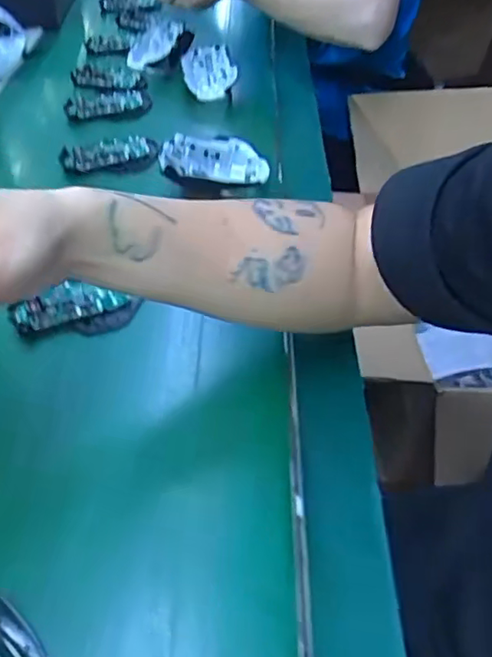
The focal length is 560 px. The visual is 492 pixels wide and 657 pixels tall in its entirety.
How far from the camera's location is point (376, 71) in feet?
3.301

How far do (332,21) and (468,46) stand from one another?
959 mm

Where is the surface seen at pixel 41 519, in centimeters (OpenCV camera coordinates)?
(-16.5, 15.2, 43.3)

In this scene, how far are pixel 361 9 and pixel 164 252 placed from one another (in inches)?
21.73

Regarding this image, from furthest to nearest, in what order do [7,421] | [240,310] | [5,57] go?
[5,57], [7,421], [240,310]

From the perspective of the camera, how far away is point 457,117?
91.4 centimetres

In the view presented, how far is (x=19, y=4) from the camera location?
3.103 feet

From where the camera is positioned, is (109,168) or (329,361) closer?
(329,361)

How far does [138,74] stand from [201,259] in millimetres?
575

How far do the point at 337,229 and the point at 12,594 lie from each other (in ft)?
1.150

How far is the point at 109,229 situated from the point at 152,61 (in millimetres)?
598

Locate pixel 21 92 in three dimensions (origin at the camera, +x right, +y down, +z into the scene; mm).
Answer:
(-345, -364, 808)

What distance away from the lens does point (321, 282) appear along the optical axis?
1.256 feet

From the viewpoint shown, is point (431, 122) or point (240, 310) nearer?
point (240, 310)

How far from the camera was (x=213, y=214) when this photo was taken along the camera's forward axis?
1.137ft

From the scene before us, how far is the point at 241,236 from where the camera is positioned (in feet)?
1.151

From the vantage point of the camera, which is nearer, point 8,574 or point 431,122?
point 8,574

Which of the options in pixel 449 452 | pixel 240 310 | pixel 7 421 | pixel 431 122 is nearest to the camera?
pixel 240 310

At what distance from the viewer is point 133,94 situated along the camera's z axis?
745 mm

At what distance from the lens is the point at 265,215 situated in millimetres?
365

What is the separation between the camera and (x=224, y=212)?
1.150 feet

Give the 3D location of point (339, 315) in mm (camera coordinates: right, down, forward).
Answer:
(61, -11, 407)

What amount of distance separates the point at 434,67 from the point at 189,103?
104.9cm
